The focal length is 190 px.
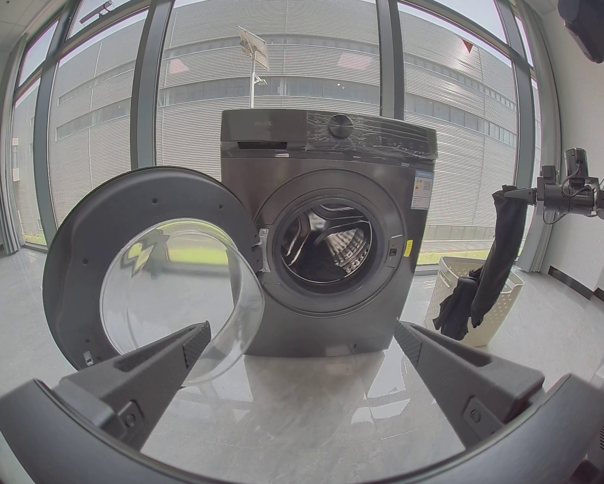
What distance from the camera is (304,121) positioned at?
40.8 centimetres

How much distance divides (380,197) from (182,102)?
125.5 centimetres

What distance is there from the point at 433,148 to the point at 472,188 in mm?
1233

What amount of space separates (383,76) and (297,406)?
1.61m

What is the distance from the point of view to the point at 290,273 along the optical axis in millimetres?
583

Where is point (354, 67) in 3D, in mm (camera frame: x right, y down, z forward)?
(324, -1037, 884)

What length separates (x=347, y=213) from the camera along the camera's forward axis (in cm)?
53.3

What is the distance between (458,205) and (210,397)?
1840 mm

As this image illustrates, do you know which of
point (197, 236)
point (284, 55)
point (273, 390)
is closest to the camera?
point (197, 236)

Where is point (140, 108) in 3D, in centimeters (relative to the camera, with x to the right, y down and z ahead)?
(-92.8, -75.0, 74.8)

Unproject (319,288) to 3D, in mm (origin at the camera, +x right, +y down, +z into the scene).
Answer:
(57, 150, 617)

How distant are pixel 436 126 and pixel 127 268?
5.264 feet

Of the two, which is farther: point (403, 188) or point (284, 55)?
point (284, 55)

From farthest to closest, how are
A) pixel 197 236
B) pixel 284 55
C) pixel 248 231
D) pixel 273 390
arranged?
pixel 284 55 > pixel 273 390 > pixel 248 231 > pixel 197 236

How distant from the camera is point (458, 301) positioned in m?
0.60

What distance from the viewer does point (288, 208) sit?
19.46 inches

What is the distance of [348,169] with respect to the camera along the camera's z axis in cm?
45.7

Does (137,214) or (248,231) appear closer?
(137,214)

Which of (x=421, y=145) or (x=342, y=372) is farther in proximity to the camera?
(x=342, y=372)

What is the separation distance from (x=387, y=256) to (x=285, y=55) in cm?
122.1

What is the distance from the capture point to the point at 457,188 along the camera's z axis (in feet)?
3.85

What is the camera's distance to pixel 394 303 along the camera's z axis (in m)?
0.63

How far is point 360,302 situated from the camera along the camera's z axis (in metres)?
0.62
